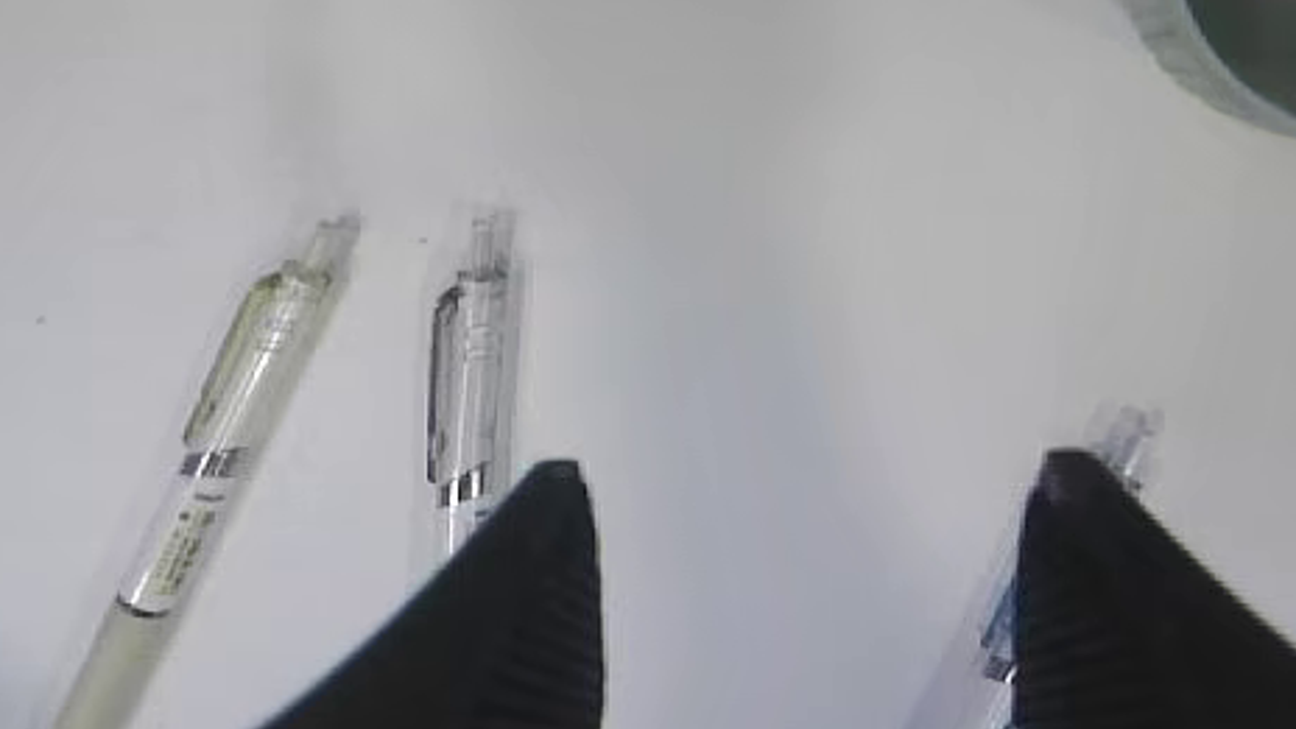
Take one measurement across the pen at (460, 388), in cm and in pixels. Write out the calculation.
Real size ≈ 1.6 cm
Edges: (427, 386), (502, 392)
Apparent size = √((502 − 427)² + (392 − 386)²) = 75 px
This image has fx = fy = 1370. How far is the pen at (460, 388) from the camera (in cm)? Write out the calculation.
Distance = focal length × real size / apparent size = 1370 × 1.6 / 75 = 29.2 cm
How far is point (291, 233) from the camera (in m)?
0.311
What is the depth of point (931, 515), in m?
0.309
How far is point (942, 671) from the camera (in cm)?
31.0
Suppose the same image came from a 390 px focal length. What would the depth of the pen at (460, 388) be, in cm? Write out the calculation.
Distance = focal length × real size / apparent size = 390 × 1.6 / 75 = 8.3 cm
